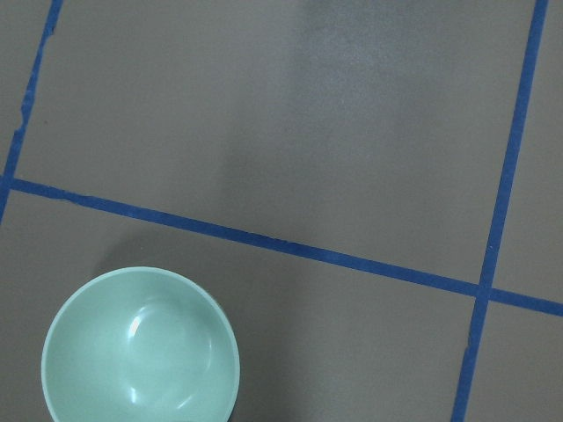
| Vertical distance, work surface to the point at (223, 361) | 1 inch. |
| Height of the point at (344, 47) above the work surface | 0 inches. |
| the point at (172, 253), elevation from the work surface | 0 inches. |
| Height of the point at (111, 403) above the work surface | 1 inch. |
